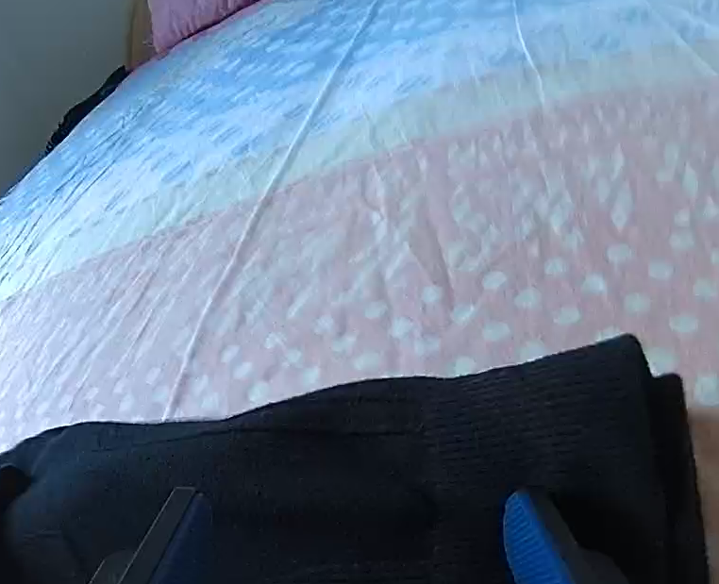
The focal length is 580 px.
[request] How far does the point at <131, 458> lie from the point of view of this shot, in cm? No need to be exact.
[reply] 17cm
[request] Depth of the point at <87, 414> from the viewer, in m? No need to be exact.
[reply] 0.29m
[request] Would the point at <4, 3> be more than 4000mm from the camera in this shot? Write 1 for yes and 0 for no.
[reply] 0
